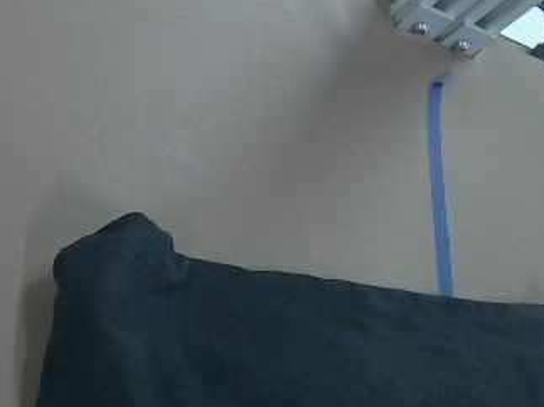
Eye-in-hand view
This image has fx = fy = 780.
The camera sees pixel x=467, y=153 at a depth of 19.1 inches.
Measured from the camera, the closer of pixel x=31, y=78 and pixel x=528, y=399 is pixel x=31, y=78.
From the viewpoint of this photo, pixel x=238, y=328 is 13.7 inches away.
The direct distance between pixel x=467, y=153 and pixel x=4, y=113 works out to 10.9 inches.
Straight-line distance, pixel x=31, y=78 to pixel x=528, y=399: 11.8 inches.
